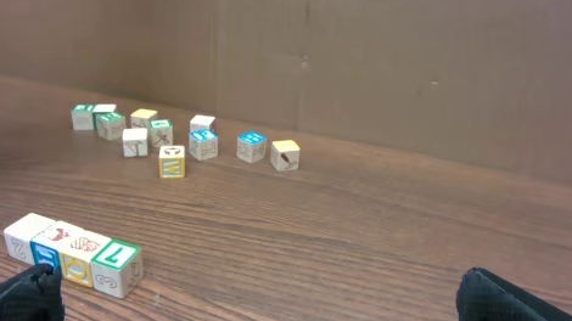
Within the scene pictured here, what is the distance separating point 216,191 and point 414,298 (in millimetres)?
244

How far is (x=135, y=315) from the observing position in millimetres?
308

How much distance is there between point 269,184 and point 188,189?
0.100 m

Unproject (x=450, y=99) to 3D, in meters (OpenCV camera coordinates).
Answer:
(0.235, -0.088, 0.569)

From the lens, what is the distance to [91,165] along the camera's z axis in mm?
498

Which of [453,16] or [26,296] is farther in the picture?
[453,16]

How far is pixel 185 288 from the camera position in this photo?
33.7 cm

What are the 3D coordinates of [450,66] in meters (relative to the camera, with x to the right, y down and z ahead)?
(0.228, -0.131, 0.551)

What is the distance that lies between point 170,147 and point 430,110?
0.373m

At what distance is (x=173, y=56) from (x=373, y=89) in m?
0.344

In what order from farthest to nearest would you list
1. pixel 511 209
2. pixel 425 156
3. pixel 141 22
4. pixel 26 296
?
1. pixel 141 22
2. pixel 425 156
3. pixel 511 209
4. pixel 26 296

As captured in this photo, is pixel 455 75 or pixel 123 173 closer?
pixel 123 173

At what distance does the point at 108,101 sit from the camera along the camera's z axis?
70.7cm

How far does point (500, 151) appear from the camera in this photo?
58.1 centimetres

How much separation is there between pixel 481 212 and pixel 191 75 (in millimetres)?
490

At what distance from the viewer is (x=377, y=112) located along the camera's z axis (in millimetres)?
609

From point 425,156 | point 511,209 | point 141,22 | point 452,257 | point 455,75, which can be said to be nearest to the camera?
point 452,257

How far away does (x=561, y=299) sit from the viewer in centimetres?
36.7

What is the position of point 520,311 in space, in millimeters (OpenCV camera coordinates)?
(44, 28, 77)

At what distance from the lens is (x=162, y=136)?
1.816 ft

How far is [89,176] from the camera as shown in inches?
18.67

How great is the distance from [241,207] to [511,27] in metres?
0.412

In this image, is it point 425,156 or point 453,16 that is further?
point 425,156
